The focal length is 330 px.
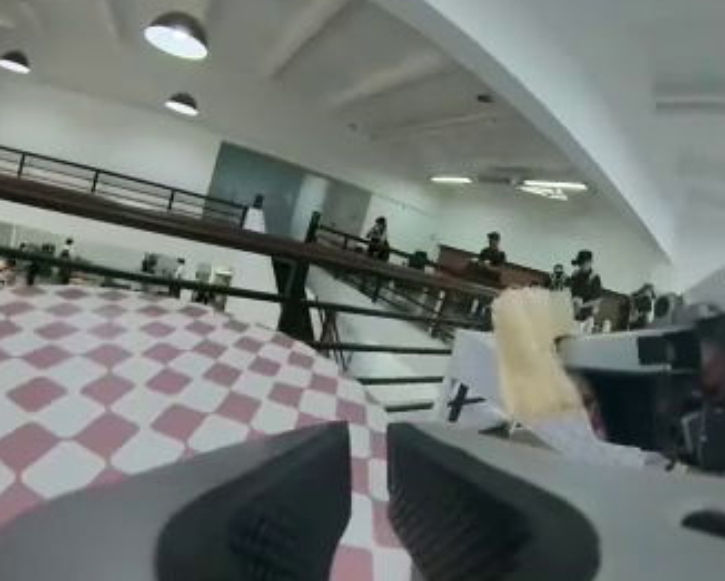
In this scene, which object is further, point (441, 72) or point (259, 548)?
point (441, 72)

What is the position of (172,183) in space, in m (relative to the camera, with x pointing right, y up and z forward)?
(-3.350, 1.831, 5.249)

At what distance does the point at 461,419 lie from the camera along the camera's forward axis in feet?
7.356

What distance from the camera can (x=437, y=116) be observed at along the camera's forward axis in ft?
16.043

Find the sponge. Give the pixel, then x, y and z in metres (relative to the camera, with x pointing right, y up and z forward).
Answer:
(534, 352), at (0.119, -0.045, 0.218)

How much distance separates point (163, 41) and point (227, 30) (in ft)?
8.621

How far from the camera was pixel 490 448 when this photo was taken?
89 millimetres

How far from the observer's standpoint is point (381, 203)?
6.523 metres

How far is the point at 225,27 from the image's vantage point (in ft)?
12.174

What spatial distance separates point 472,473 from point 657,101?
446.7 centimetres

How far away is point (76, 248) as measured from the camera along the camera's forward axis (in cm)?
456.9

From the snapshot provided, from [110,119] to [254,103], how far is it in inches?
99.11

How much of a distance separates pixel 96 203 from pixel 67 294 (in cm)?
34.9

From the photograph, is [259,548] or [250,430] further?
[250,430]

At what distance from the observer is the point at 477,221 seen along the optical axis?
6298 millimetres

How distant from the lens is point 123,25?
3.483 metres

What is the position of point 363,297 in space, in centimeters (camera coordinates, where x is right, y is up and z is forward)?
(1.5, -10.5, 521.1)

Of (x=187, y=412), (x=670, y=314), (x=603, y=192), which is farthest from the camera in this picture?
(x=603, y=192)
